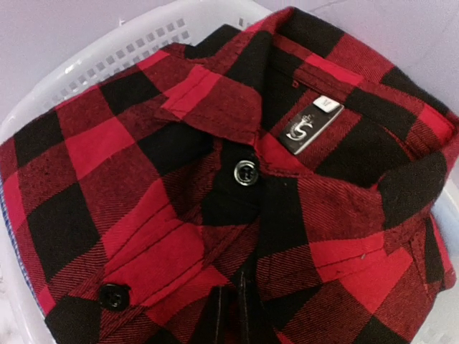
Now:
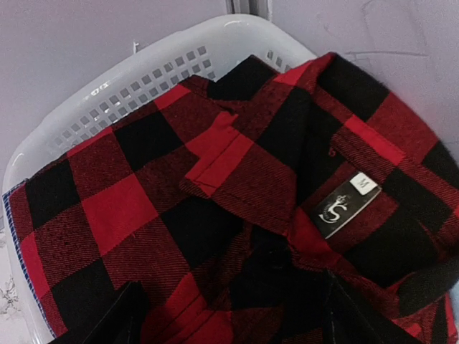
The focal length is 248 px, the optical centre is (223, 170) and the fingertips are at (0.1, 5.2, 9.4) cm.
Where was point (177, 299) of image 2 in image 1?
[146, 205]
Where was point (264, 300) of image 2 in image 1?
[236, 217]
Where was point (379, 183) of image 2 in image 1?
[341, 102]
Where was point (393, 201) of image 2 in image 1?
[356, 114]
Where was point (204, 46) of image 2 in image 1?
[183, 18]
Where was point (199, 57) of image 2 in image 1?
[178, 29]
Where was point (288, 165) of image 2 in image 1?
[252, 87]
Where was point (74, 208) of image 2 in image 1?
[57, 146]
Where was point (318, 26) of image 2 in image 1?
out of view
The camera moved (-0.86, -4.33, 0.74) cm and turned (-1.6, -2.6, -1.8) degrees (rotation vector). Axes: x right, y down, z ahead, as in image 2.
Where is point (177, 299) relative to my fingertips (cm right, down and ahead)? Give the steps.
In image 1: (146, 205)
Lens distortion: too large to triangulate
Depth by eye ≈ 9.3 cm
Right of the camera ≈ -1.9 cm
Down from the camera ≈ 5.4 cm
Offset = (right, down, depth) - fingertips = (-1.9, 5.4, 9.3) - (0.1, 5.2, 9.4) = (-2.0, 0.2, -0.1) cm
Would the fingertips close on that exact spot? maybe
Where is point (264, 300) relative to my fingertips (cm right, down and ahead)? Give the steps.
In image 1: (236, 217)
Lens distortion: too large to triangulate
Depth by eye ≈ 10.4 cm
Right of the camera ≈ 1.9 cm
Down from the camera ≈ 6.1 cm
Offset = (right, down, depth) - fingertips = (1.9, 6.1, 10.4) - (0.1, 5.2, 9.4) = (1.8, 0.9, 1.0) cm
Would the fingertips close on that exact spot? maybe
